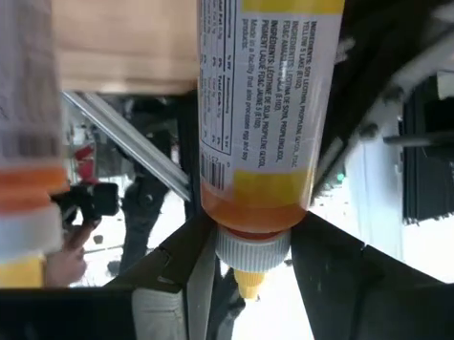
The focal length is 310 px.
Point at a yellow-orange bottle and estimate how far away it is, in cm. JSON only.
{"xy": [270, 38], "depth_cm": 6.6}
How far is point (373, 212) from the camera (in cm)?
355.7
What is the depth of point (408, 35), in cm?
12.3
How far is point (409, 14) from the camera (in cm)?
11.9
